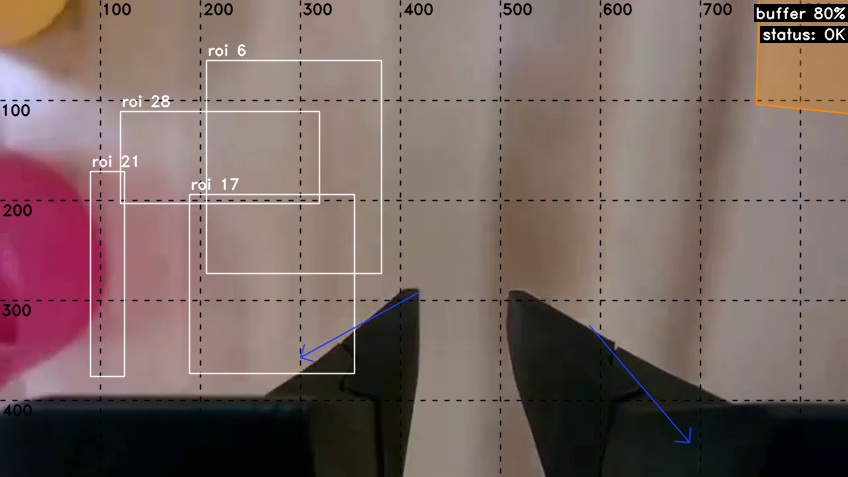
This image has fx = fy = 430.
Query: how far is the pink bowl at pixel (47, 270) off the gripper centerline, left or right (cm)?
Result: 17.1 left
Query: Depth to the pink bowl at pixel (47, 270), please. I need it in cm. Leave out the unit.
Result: 17.9
